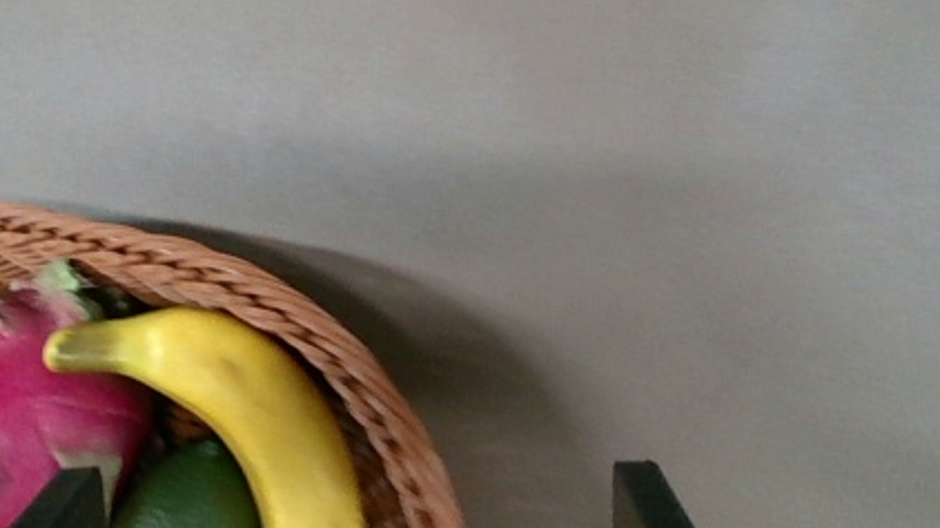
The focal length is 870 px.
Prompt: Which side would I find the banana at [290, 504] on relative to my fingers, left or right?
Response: left

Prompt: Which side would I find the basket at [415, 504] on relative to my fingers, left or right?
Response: right

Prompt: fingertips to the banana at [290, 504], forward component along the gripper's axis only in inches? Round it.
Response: 5

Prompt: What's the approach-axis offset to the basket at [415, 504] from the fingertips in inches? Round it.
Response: 4

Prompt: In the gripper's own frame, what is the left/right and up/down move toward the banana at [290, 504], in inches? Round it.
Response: 1 left; 3 down

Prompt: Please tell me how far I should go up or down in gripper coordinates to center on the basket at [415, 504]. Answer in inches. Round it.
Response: 2 down

